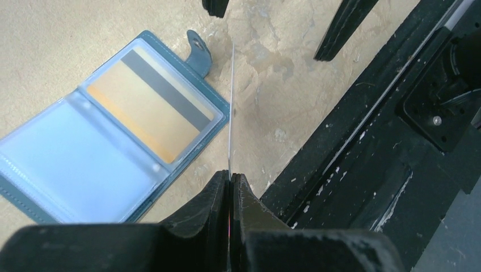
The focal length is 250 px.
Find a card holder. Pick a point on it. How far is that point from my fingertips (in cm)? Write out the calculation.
Where the fingertips would meet: pixel (231, 177), depth: about 14.8 cm
Card holder: pixel (94, 158), depth: about 17.7 cm
Forward = object depth - fingertip depth = 17.7 - 14.8 = 2.9 cm
Right of the fingertips: about -10.1 cm
Down from the fingertips: about -0.9 cm
Straight-line distance = sqrt(forward^2 + right^2 + down^2) = sqrt(2.9^2 + (-10.1)^2 + (-0.9)^2) = 10.5 cm
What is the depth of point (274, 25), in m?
0.237
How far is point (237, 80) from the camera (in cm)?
22.0
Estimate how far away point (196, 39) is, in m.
0.193
